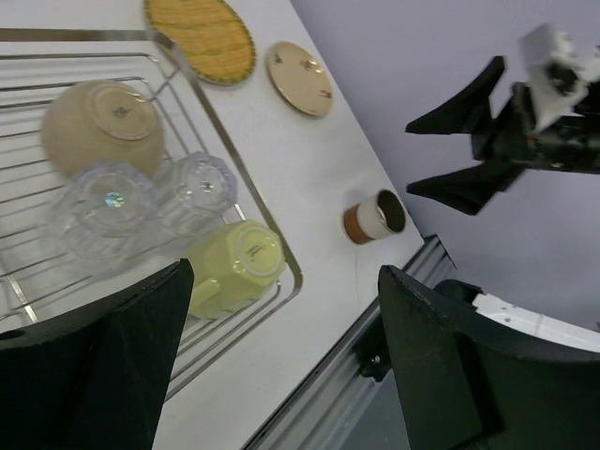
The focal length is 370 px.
Between the mug near x=238, y=262 and point x=91, y=232, the distance is 11.6 centimetres.
The camera sees the mug near x=238, y=262 at a depth of 31.3 centimetres.
Measured from the camera, point x=91, y=232 is 27.8 centimetres away.
The depth of point x=419, y=228 is 84.3 centimetres.
